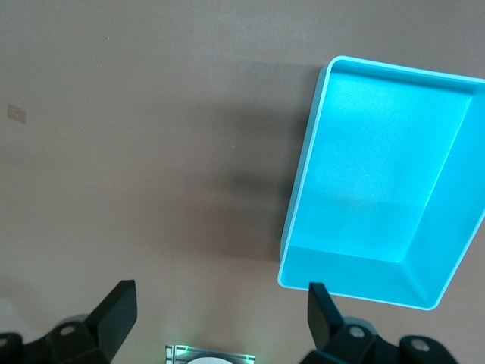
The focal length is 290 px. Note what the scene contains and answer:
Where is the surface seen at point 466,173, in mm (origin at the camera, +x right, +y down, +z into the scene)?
(307, -14, 401)

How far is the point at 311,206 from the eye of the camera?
49.0 centimetres

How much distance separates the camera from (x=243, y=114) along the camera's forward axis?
0.44 metres

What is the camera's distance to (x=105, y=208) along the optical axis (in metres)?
0.52

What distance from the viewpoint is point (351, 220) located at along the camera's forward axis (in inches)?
19.47

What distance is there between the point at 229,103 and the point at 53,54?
27.2 cm

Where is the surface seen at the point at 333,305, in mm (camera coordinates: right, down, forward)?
(38, 52, 123)

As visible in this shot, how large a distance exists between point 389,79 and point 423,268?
0.969 feet

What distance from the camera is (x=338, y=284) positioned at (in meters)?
0.45

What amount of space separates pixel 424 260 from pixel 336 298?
0.18 metres

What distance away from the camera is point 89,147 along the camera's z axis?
48.2 centimetres

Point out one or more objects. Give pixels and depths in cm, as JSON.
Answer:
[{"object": "bin", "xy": [356, 269], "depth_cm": 48.7}]

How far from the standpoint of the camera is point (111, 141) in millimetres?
475

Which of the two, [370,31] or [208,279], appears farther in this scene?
[208,279]

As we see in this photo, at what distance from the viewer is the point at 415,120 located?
427 millimetres

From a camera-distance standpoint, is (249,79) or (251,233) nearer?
(249,79)

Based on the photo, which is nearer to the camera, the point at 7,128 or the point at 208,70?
the point at 208,70

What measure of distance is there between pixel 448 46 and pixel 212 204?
0.41 meters
